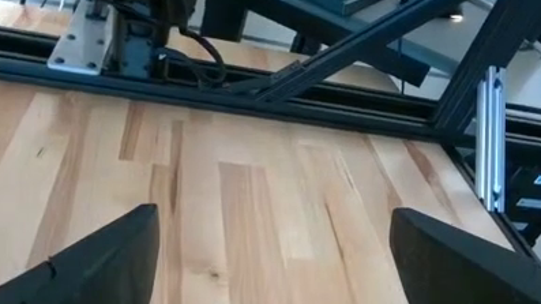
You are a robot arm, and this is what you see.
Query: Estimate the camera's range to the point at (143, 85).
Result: 17.0 inches
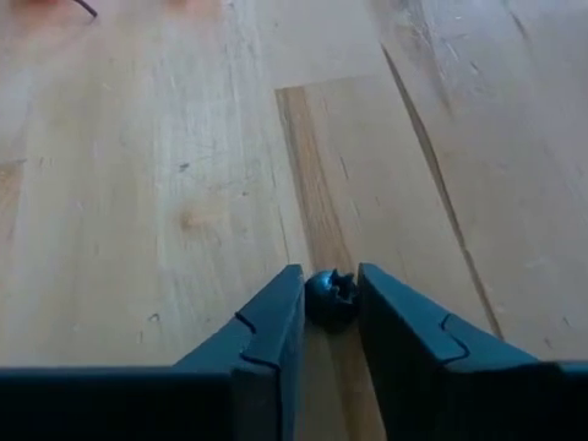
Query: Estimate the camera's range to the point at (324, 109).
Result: 5.4 inches
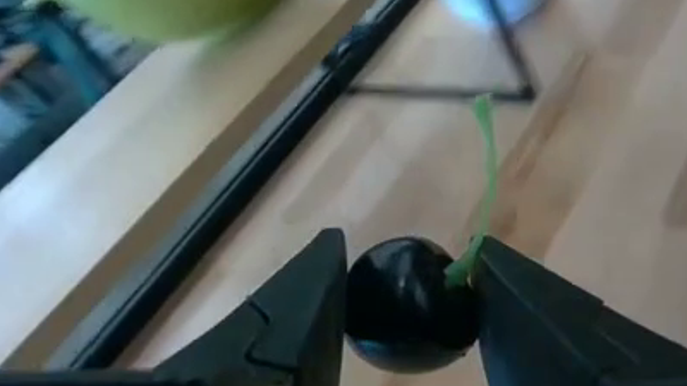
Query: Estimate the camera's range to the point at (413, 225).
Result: 13.9 inches
